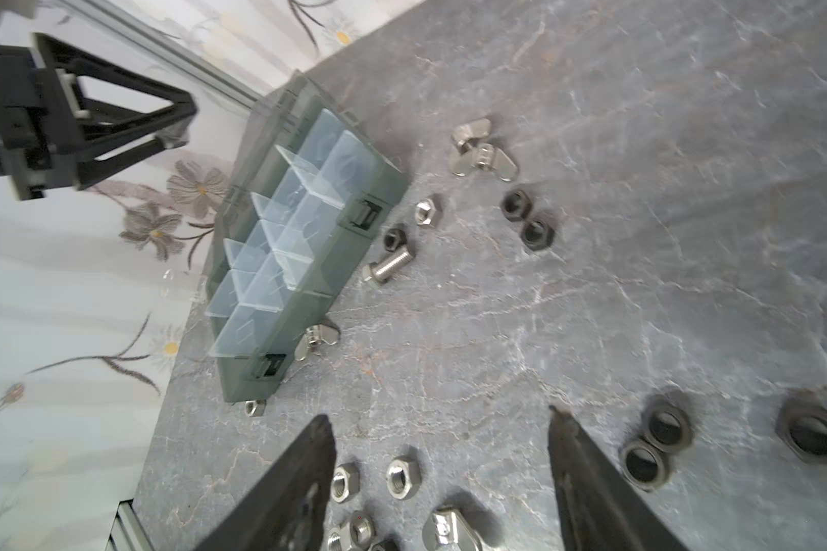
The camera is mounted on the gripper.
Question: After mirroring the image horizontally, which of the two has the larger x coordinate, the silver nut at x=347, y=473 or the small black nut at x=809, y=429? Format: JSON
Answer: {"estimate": "the silver nut"}

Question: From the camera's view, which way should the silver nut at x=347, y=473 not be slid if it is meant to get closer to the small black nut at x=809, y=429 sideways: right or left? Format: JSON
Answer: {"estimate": "left"}

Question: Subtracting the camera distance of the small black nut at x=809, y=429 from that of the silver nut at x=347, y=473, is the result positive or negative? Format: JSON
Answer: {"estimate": "positive"}

